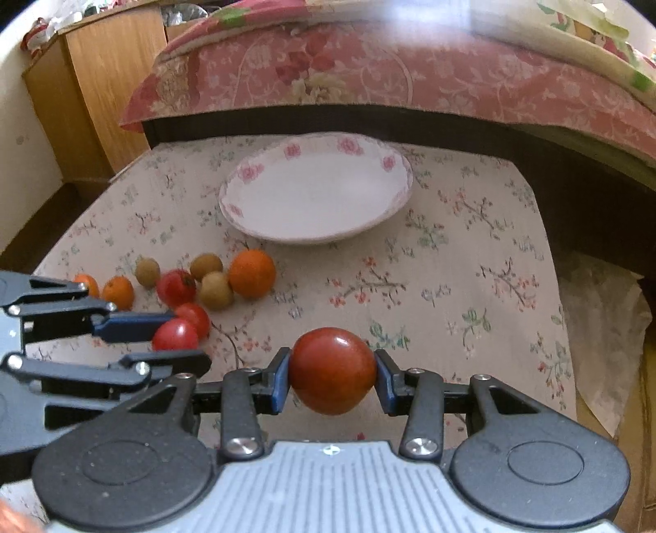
[request] how much further is the plate at pixel x=394, y=205 than the big tomato at pixel x=332, y=370 from the cam
(in centimeters) No need to be exact. Don't use digits.
[reply] Eleven centimetres
[request] What distance separates point x=342, y=36 from the camera in centimeters? No need to be exact. Don't use digits.
[reply] Twenty-five centimetres
[request] Say the depth of point x=93, y=350. (in centimeters) No need to be exact. Don't use digits.
[reply] Eighteen centimetres
[request] What is the direct line distance between the plate at pixel x=394, y=205 and point x=493, y=78 in centimeters? No need to be exact. Don't use digits.
[reply] Nineteen centimetres
[request] Which is further off, point x=396, y=357 or point x=493, y=78?
[reply] Point x=493, y=78
